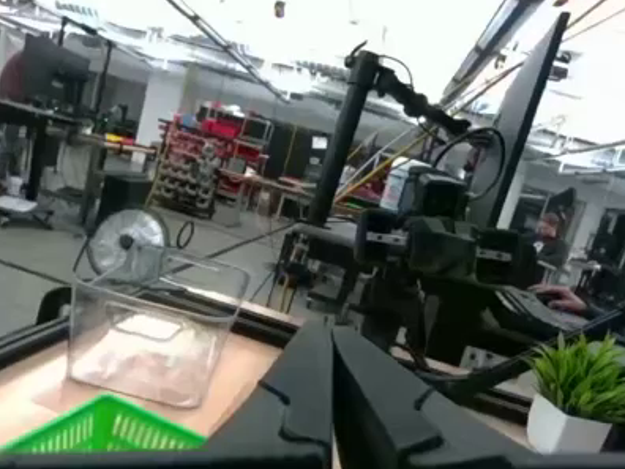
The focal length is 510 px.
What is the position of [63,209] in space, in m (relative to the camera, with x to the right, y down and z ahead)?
(-2.278, -0.231, 4.578)

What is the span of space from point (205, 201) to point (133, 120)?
1094 mm

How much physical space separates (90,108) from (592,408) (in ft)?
16.823

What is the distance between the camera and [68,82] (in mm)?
4665

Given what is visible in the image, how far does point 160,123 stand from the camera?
16.580 ft

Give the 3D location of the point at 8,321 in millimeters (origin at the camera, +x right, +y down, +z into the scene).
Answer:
(-1524, 435, 2462)

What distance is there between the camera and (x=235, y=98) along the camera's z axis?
523.9 cm

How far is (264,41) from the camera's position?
17.182ft

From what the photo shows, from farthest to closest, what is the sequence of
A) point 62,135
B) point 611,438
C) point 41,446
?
point 62,135, point 611,438, point 41,446

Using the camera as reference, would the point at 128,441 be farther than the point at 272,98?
No

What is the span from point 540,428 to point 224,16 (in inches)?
208.60

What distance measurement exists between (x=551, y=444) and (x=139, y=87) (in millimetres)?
5154

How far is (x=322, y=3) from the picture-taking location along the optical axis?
500.3 cm

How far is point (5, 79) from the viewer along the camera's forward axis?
4.276 meters

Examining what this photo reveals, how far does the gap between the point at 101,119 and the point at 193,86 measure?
3.165 feet

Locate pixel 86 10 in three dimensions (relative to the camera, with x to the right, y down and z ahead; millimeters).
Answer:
(-2278, -2250, 5101)

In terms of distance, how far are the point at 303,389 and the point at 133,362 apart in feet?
1.735

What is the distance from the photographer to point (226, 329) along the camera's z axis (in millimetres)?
570

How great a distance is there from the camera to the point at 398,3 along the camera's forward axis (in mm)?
4765

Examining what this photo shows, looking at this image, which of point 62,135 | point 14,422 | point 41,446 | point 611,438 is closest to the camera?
point 41,446

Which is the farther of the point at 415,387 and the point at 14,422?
the point at 14,422

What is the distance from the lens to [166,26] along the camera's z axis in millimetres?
5186
